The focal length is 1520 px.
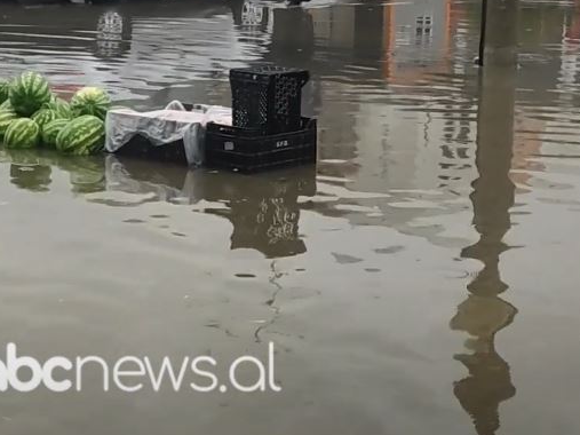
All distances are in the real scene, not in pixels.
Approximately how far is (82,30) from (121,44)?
1134 millimetres

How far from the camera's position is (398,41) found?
46.5 ft

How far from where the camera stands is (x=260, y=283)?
6.10 meters

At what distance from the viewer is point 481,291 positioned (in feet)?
20.0

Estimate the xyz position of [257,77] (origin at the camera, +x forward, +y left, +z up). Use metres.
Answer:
(8.03, 0.17, 0.74)

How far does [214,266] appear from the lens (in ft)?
20.8

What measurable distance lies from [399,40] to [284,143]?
6292 millimetres

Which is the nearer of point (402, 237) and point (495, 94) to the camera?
point (402, 237)

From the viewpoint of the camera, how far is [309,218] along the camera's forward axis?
7.23 m

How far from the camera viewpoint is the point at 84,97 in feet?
29.5

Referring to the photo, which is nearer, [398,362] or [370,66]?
[398,362]

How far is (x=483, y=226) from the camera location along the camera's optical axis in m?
7.14

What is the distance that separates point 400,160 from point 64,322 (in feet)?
11.4

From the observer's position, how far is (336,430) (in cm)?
460

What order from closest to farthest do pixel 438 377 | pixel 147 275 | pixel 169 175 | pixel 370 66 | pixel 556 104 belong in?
pixel 438 377 → pixel 147 275 → pixel 169 175 → pixel 556 104 → pixel 370 66

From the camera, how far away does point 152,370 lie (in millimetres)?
5059

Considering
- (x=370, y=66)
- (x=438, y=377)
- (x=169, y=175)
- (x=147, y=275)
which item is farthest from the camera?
(x=370, y=66)

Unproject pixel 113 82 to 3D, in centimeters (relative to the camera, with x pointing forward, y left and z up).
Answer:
(1122, 131, 100)

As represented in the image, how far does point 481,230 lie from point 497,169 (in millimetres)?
1378

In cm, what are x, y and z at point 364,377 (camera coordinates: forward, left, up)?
(506, -24, -52)

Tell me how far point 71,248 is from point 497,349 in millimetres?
2020

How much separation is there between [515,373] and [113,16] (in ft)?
37.6

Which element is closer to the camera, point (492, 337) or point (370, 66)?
point (492, 337)
